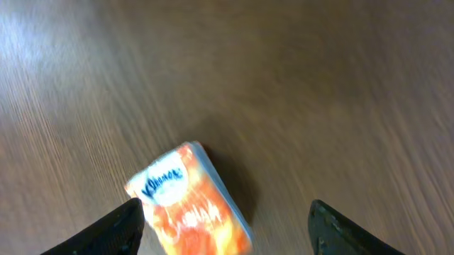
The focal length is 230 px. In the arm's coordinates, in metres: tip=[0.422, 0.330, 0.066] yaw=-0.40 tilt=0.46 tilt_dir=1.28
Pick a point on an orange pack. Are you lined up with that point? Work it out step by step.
Orange pack: at (194, 218)
Where the gripper would land: (230, 178)
Error right in the image ~ -0.020 m
Error up in the image ~ -0.018 m
Image right, in the arm's axes = (cos(yaw), sin(yaw)) = (cos(-0.40), sin(-0.40)) = (0.921, -0.389)
Image up, in the arm's axes = (-sin(yaw), cos(yaw)) = (0.389, 0.921)
Move = error right * image right + error up * image up = -0.020 * (0.921, -0.389) + (-0.018) * (0.389, 0.921) = (-0.025, -0.009) m
Target = tip + move = (0.422, 0.330) + (-0.025, -0.009) = (0.397, 0.321) m
Distance to move = sqrt((-0.025)**2 + (-0.009)**2) = 0.027 m
Lined up (within 0.02 m)? 0.027 >= 0.02, so no
